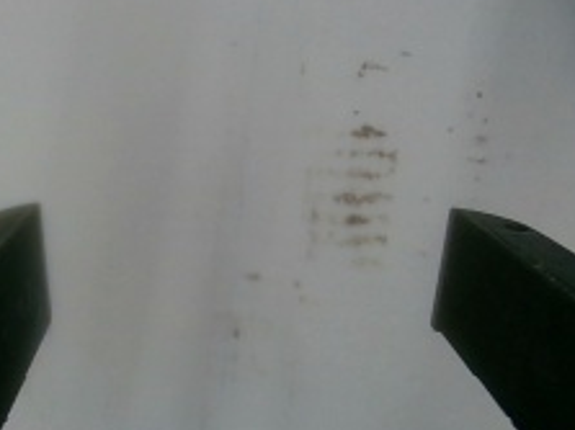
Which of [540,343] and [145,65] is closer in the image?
[540,343]

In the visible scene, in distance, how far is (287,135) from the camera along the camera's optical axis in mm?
299

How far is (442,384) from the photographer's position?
0.296m

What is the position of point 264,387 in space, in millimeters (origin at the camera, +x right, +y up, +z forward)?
(-13, -91, 297)

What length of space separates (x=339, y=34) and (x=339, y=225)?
3.88 inches

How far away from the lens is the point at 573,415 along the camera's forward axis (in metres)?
0.080

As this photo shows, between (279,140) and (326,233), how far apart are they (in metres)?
0.054

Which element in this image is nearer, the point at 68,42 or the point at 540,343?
the point at 540,343

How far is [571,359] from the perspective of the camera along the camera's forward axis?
80mm

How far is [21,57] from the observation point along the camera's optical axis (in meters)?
0.301

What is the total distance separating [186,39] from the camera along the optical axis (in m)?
0.300

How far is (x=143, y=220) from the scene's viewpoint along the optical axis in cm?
29.9

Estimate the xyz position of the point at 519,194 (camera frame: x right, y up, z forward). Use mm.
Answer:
(111, 10, 298)

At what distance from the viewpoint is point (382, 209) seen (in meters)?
0.298

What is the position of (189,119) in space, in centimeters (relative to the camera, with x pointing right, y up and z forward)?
(-5.4, 5.2, 29.9)

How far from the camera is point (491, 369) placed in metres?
0.096

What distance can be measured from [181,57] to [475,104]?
15.2 cm

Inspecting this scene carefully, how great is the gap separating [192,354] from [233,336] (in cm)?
2.5

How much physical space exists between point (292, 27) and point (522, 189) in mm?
140

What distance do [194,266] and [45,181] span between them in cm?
9.9
